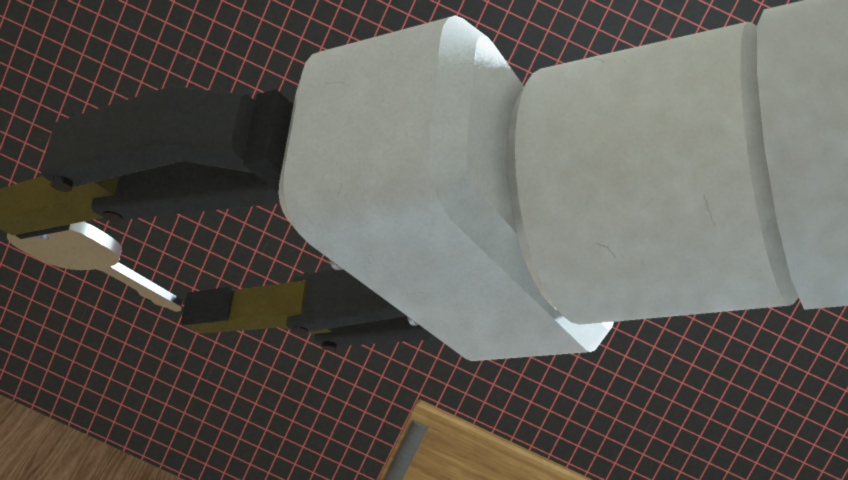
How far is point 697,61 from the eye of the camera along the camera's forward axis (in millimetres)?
173

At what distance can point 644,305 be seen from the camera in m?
0.185

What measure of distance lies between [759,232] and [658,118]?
2.6 cm

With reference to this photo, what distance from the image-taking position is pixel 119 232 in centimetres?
256.8

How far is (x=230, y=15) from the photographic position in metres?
2.454

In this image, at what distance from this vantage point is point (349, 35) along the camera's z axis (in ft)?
8.023

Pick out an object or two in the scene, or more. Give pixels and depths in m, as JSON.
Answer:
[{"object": "key", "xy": [90, 255], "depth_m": 0.258}]

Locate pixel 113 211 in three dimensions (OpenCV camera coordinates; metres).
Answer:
(-0.070, -0.006, 0.216)

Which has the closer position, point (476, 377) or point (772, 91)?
point (772, 91)

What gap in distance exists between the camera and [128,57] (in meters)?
2.487

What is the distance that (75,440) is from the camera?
2.620 metres

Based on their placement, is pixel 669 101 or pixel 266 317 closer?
pixel 669 101

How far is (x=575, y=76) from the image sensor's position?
0.187 metres

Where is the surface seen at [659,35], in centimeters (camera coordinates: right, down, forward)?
(58.8, -51.0, 240.2)

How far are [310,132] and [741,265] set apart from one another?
8.3 cm

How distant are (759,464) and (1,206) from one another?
2.619m

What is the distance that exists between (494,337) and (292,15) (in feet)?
7.623

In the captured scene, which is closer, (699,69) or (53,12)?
(699,69)
